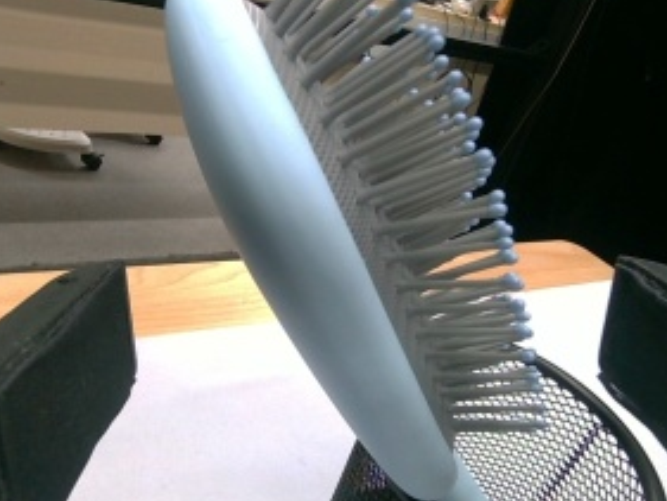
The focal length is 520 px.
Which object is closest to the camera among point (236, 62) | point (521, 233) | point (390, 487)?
point (236, 62)

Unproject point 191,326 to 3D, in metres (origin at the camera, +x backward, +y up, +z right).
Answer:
(-0.325, -0.048, -0.091)

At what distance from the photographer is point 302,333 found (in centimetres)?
7.8

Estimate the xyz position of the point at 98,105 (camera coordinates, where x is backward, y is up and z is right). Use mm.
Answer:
(-1184, 340, -552)

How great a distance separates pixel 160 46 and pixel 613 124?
114.2cm

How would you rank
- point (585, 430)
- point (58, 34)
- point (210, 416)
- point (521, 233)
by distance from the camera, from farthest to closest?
1. point (521, 233)
2. point (58, 34)
3. point (210, 416)
4. point (585, 430)

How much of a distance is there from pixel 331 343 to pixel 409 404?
0.068ft

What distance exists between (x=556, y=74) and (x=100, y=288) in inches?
53.99

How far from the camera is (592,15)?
119.4 centimetres

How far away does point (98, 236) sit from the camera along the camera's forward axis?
139.0cm

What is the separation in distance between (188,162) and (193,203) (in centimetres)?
31.4

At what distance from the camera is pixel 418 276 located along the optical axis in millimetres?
74

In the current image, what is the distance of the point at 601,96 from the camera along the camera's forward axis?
1.298 metres

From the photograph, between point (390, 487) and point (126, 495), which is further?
point (126, 495)

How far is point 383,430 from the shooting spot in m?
0.091

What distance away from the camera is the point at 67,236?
4.442 feet

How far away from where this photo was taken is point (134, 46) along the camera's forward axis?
114.0 centimetres

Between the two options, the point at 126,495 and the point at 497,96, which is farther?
the point at 497,96

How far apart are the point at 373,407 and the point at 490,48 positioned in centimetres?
125.9

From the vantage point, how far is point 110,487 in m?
0.207

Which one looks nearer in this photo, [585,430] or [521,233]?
[585,430]

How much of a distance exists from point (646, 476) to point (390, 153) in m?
0.142

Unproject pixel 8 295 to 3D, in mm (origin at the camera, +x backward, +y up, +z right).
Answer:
(-309, -28, -201)
